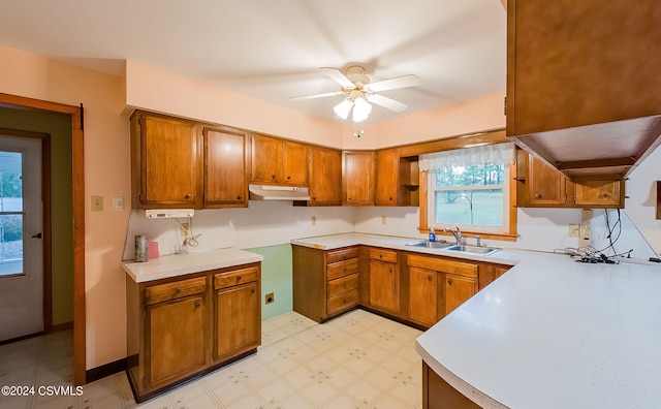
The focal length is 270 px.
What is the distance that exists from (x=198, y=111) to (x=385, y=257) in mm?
2521

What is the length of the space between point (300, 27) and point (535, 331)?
6.46 feet

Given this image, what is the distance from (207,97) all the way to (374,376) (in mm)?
2835

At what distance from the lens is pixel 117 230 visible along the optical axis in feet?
7.61

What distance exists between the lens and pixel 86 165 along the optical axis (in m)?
2.19

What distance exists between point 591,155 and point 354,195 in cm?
275

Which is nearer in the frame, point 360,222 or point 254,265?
point 254,265

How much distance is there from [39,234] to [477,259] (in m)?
4.55

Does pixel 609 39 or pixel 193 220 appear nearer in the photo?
pixel 609 39

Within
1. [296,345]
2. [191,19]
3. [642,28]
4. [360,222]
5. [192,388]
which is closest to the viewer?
[642,28]

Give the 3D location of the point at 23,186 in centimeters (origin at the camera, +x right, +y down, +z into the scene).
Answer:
(-326, -19, 289)

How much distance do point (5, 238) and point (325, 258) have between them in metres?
3.36

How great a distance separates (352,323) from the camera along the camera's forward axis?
125 inches

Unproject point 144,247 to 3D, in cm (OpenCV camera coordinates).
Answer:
(-157, 36, 230)

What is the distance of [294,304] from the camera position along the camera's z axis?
3.54 meters

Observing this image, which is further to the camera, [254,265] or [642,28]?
[254,265]

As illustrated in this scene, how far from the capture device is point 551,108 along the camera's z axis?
0.67 meters

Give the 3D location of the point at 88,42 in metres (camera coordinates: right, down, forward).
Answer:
(-1.65, -1.10, 1.86)

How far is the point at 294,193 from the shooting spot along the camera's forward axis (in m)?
3.14

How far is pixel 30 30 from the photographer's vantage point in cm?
173

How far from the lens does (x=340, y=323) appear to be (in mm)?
3184

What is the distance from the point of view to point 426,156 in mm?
3572

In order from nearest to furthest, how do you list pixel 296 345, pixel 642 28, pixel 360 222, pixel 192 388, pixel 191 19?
pixel 642 28
pixel 191 19
pixel 192 388
pixel 296 345
pixel 360 222
